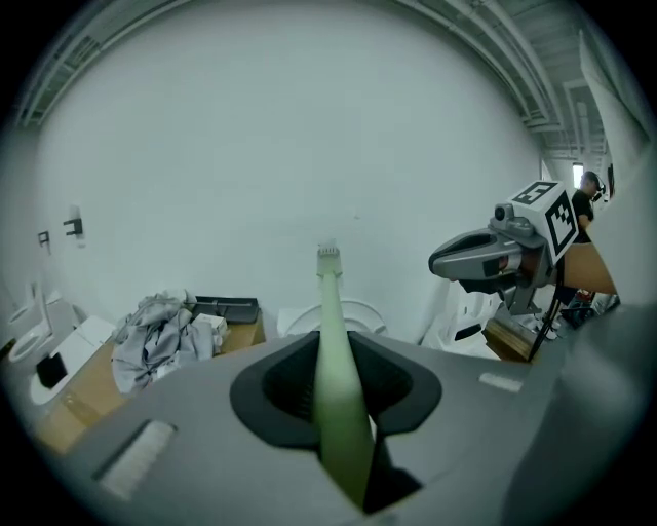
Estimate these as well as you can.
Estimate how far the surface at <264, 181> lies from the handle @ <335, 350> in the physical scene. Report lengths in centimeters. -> ~56.0 cm
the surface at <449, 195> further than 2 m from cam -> no
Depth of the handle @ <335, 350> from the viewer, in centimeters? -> About 8.8 cm.
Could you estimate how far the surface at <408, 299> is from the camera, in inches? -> It's roughly 29.2 in from the lens.
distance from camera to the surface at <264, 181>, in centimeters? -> The surface at <264, 181> sits about 47.7 cm away.
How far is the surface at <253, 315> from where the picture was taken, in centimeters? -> That's 50.6 cm.
